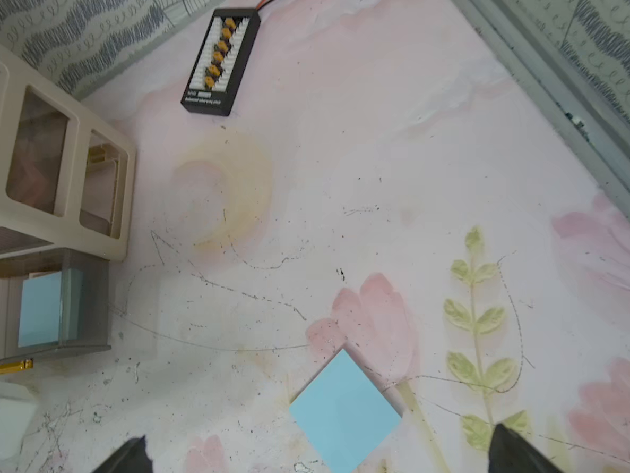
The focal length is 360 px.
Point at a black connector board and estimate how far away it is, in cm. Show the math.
Location: (229, 40)
Edge pixels: (203, 113), (239, 8)
Apparent size = sqrt((239 - 203)^2 + (113 - 8)^2) = 111 px
True size: about 14.7 cm
Distance = focal length * true size / apparent size = 360 * 14.7 / 111 = 47.7 cm
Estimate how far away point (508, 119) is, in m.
0.362
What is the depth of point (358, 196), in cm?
38.6
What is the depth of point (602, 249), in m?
0.311
